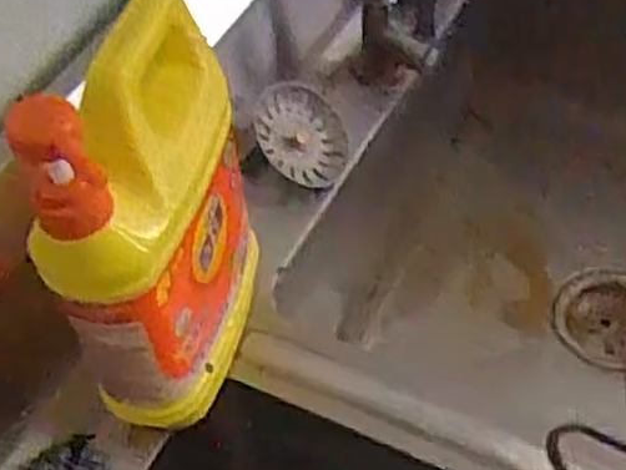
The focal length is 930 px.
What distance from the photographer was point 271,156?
66.7 centimetres

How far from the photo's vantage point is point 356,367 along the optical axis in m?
0.58

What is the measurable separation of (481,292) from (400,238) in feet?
0.30

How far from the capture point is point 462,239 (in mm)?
864

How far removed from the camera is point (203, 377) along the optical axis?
534 mm

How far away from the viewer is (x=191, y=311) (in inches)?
19.41

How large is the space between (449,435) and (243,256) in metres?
0.16

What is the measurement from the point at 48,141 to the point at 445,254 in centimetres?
56.1

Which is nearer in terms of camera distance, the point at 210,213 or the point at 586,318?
the point at 210,213

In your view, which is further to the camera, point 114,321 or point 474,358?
point 474,358

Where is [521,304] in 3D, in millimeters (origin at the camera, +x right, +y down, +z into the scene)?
(194, 65, 854)

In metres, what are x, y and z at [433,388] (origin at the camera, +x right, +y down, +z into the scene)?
(0.112, 0.142, 0.854)

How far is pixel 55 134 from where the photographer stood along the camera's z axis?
1.232 feet

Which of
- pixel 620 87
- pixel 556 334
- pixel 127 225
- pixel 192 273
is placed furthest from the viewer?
pixel 620 87

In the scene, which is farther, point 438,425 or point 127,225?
point 438,425

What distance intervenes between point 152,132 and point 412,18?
358mm

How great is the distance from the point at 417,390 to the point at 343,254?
146mm

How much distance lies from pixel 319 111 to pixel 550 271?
0.995ft

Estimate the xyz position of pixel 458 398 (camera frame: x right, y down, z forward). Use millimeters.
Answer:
(135, 151, 852)

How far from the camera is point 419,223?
0.86 meters

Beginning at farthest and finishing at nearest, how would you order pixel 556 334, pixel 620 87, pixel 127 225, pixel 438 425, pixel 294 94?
1. pixel 620 87
2. pixel 556 334
3. pixel 294 94
4. pixel 438 425
5. pixel 127 225

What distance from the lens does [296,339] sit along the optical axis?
1.923 feet

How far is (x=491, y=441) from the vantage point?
53.2cm
